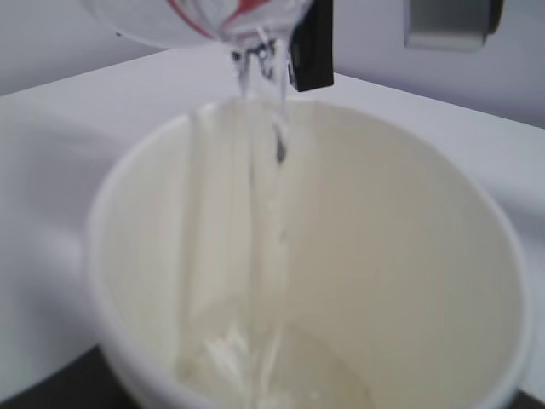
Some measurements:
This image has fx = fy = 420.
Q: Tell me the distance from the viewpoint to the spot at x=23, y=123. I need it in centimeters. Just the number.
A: 35.5
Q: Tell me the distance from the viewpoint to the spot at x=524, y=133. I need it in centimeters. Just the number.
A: 50.2
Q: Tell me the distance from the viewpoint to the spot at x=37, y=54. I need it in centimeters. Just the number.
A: 42.6
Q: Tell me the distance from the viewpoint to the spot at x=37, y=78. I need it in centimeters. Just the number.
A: 43.6
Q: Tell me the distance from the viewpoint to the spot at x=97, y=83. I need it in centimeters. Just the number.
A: 44.8
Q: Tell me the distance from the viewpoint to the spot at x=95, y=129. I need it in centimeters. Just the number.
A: 36.2
